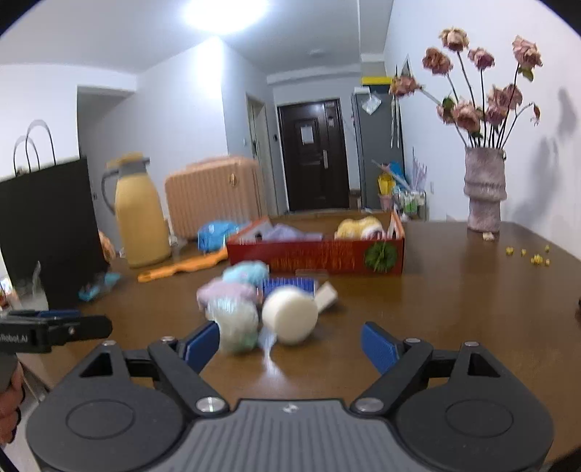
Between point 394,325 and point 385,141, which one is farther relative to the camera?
point 385,141

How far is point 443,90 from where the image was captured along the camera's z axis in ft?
3.796

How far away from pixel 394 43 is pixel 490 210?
8.619ft

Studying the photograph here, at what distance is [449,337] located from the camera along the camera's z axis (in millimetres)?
267

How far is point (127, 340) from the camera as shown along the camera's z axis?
1.097 feet

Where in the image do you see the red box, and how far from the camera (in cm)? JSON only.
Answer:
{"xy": [316, 254], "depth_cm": 45.8}

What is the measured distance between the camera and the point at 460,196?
1248mm

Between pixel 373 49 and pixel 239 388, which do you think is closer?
pixel 239 388

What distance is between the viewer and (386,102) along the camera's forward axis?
8.543 ft

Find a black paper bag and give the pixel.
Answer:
[47,232]

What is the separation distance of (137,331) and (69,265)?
299mm

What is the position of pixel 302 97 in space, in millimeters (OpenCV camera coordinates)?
(193, -2991, 4242)

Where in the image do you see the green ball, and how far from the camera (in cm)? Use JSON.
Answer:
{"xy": [236, 327], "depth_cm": 28.3}

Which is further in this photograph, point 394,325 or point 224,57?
point 224,57

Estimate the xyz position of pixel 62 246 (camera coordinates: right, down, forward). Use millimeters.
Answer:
(-506, -34, 436)

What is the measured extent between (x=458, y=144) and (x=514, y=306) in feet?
4.218

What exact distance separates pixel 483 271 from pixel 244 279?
1.395 feet

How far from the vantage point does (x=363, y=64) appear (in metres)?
2.977

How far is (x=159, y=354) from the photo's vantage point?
0.080 metres

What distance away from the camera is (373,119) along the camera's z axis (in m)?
2.727
